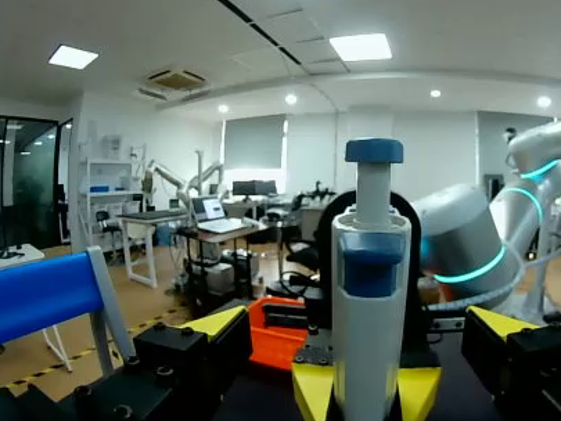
I'd like the distance from the camera to the pipette at (x=364, y=315). Use a full sentence.
The distance between the lens and the pipette at (x=364, y=315) is 0.08 metres.
From where this photo was taken, how far away is the surface at (x=279, y=87)? Use a full sentence.
The range from the camera to the surface at (x=279, y=87) is 4.10 metres.
camera to the surface at (x=292, y=175) distance pls
Use a full sentence.
Relative to the camera, the surface at (x=292, y=175) sits at a depth of 5.69 metres.
From where the camera stands, is the surface at (x=189, y=114) or the surface at (x=121, y=218) closer? Use a full sentence.
Of the surface at (x=121, y=218) and the surface at (x=189, y=114), the one nearer the lens is the surface at (x=121, y=218).
Less than 3 metres from the camera: is that where the surface at (x=306, y=118) is?
No.
Compute the depth difference, the surface at (x=172, y=56) minus the surface at (x=445, y=6). Use a full sentence.
From the viewpoint, the surface at (x=172, y=56) is farther than the surface at (x=445, y=6) by approximately 1.36 metres.
The pipette at (x=364, y=315) and the surface at (x=172, y=56): distance? Use a full sentence.
The 3D distance between the pipette at (x=364, y=315) and the surface at (x=172, y=56) comes to 3.80 metres.
